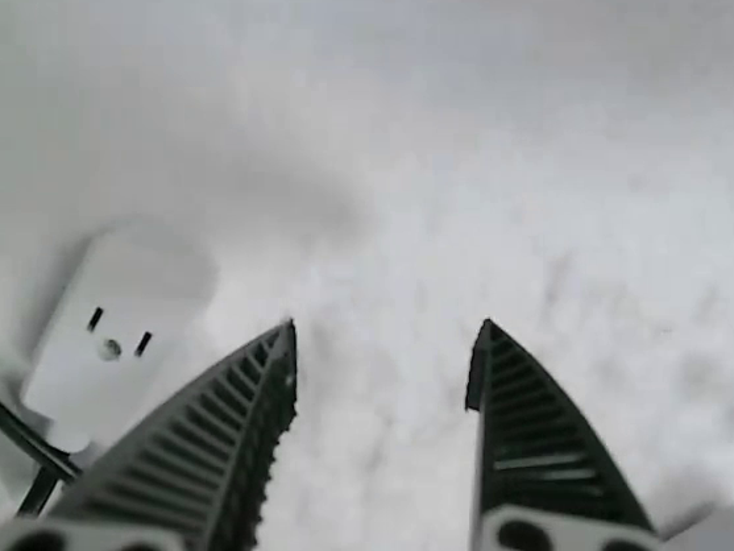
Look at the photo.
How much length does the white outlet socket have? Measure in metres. Roughly 0.057 m
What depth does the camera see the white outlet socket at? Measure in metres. Roughly 0.135 m
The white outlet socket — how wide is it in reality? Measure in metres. Roughly 0.027 m
